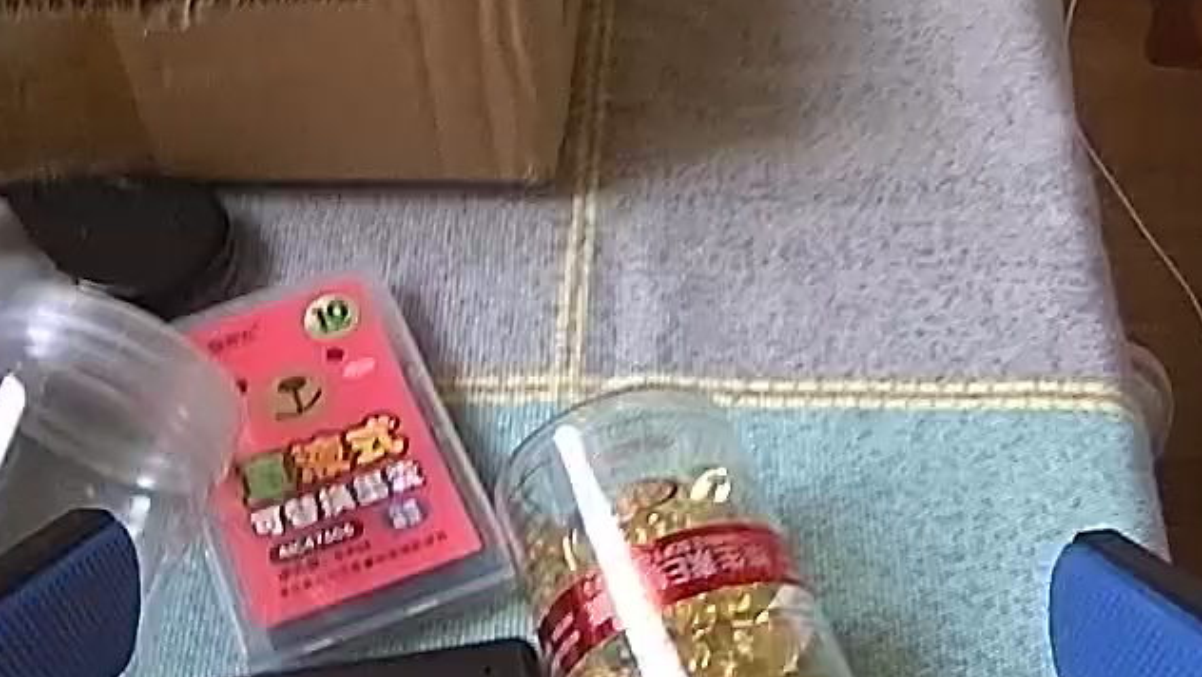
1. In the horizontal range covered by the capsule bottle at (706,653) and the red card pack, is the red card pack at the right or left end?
left
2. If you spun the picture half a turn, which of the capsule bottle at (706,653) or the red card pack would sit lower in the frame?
the red card pack
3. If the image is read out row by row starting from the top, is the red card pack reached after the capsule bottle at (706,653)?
no
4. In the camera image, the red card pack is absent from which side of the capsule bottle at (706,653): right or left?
right
